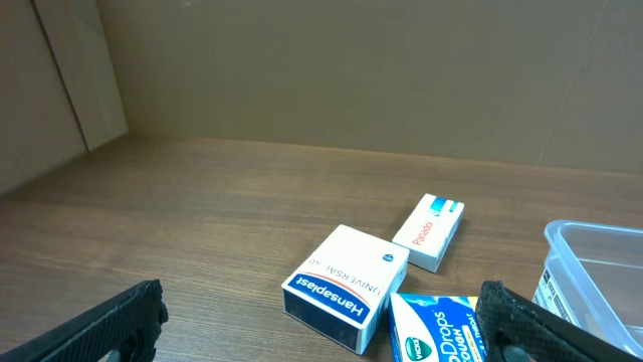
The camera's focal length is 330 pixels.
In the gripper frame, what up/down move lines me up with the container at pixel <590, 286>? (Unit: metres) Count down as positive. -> 0.068
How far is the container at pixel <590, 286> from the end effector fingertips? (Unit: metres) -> 0.190
